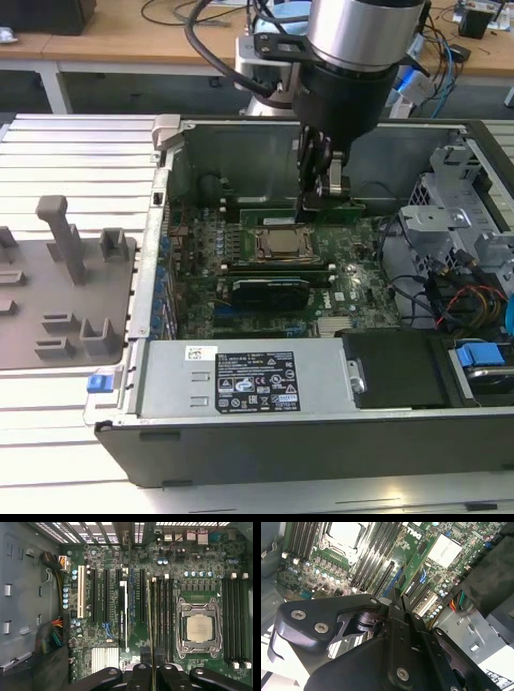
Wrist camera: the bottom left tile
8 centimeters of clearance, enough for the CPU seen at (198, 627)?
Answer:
Yes.
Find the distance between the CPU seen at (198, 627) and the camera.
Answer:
Roughly 11.8 inches.
